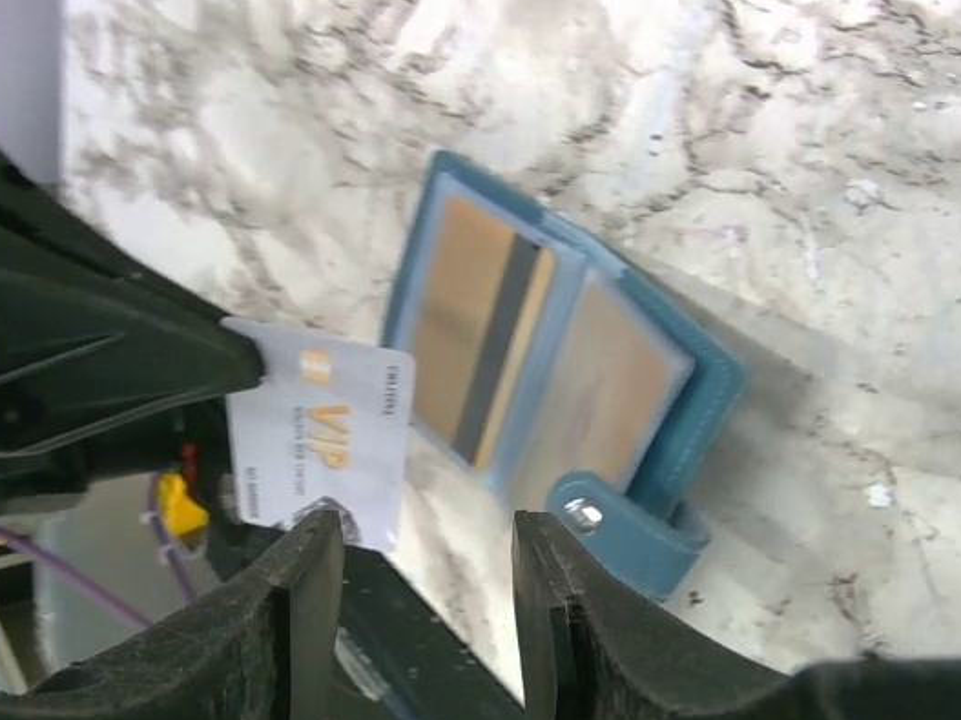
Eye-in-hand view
the card holder @ (x=617, y=505) ahead of fingertips along the tool axis	27 mm
the card holder @ (x=617, y=505) left/right from fingers	right: 44 mm
